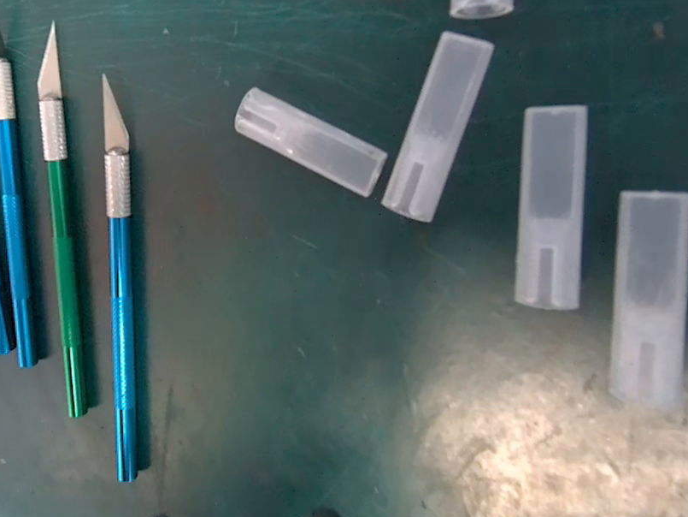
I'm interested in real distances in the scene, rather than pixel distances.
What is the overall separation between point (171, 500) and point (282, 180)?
12.1 centimetres

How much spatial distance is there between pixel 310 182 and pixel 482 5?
0.191 ft

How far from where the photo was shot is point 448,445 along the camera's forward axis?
164 millimetres

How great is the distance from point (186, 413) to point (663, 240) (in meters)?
0.144

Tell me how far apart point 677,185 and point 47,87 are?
0.606ft

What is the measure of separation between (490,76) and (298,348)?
0.086m

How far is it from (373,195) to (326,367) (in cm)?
4.9

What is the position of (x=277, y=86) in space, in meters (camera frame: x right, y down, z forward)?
(-0.020, -0.045, 0.159)

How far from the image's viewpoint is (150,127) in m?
0.177

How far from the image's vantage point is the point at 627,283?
14.0 centimetres

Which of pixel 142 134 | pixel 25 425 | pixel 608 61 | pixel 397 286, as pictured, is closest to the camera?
pixel 608 61

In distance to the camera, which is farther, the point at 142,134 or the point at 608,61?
the point at 142,134

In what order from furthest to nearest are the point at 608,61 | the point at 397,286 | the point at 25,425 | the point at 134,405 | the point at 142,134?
the point at 25,425 > the point at 134,405 > the point at 142,134 > the point at 397,286 > the point at 608,61

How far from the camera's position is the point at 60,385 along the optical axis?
21.8 cm

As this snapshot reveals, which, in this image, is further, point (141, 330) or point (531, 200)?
point (141, 330)

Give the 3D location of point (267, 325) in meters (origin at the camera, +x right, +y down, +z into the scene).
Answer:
(-0.024, 0.019, 0.176)

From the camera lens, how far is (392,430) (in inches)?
6.62

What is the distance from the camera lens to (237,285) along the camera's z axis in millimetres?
177

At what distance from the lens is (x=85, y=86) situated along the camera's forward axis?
0.184m

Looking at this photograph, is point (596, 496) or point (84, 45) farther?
point (84, 45)

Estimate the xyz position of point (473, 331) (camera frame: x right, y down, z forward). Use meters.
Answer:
(0.030, 0.017, 0.155)

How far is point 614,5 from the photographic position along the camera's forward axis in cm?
13.0

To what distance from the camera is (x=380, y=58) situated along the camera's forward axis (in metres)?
0.148
